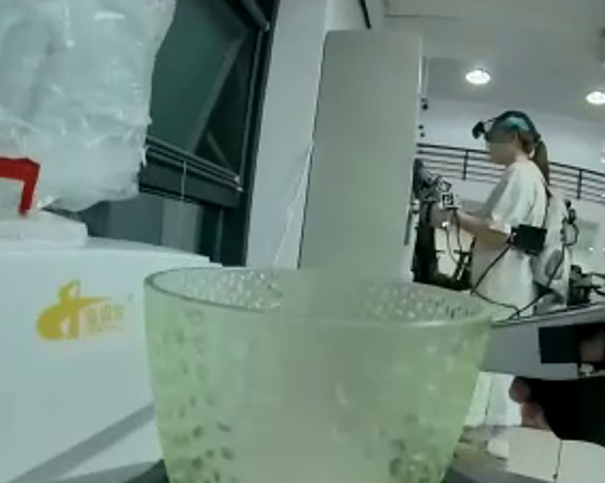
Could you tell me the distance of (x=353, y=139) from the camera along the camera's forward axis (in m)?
1.304

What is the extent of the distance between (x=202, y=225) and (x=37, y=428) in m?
1.380

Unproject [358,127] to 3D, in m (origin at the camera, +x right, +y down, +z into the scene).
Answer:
(0.226, -0.471, 1.303)

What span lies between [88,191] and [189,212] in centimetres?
121.5

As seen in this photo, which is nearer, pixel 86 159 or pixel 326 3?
pixel 86 159

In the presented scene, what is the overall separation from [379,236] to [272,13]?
116.9cm

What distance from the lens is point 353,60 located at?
1319 millimetres

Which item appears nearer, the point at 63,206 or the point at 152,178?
the point at 63,206

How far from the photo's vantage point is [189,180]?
106.5 cm

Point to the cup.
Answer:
(304, 434)

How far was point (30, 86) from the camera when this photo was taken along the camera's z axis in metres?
0.134

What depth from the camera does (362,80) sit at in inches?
51.43

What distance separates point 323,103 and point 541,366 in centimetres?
137.4

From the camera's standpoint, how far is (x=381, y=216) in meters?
1.265

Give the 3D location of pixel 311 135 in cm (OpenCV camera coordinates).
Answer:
(3.7, -44.7, 135.0)

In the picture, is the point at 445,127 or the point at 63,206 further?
the point at 445,127

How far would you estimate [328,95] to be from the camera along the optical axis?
4.395 ft

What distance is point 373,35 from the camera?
130.4cm
